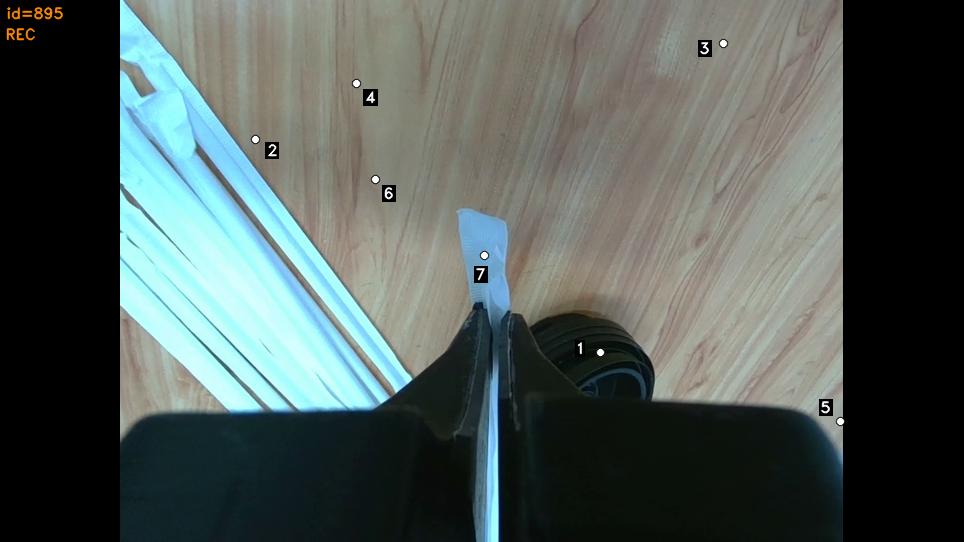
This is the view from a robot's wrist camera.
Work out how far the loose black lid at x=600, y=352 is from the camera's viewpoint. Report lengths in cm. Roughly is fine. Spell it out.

twenty-six centimetres

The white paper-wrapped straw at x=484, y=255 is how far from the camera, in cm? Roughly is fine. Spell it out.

fifteen centimetres

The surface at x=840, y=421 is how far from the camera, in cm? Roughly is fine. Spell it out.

forty-seven centimetres

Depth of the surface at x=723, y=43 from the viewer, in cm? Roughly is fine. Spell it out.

twenty-two centimetres

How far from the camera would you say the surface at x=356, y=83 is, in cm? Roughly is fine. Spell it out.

nineteen centimetres

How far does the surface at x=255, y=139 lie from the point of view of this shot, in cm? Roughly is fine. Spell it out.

twenty centimetres

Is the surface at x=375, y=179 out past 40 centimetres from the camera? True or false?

false

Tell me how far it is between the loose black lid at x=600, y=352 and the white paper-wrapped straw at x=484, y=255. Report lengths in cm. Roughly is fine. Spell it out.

thirteen centimetres

